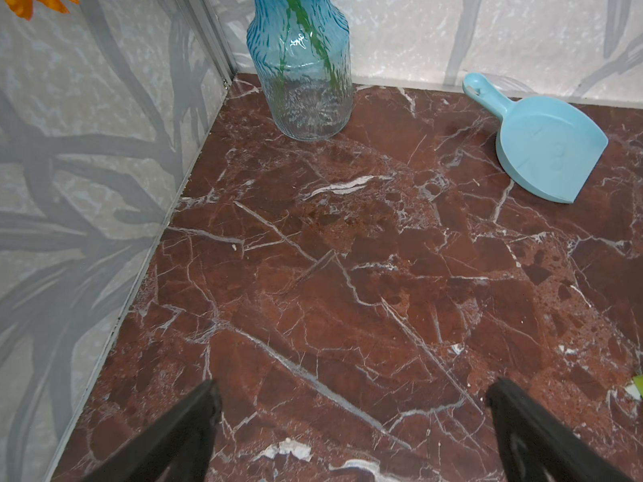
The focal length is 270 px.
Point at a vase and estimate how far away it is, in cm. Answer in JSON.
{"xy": [298, 31], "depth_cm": 30.3}
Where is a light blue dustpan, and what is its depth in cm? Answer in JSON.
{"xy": [550, 141], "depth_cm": 38.0}
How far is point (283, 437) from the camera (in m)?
0.26
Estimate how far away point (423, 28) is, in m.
0.40
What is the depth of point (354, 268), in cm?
32.1
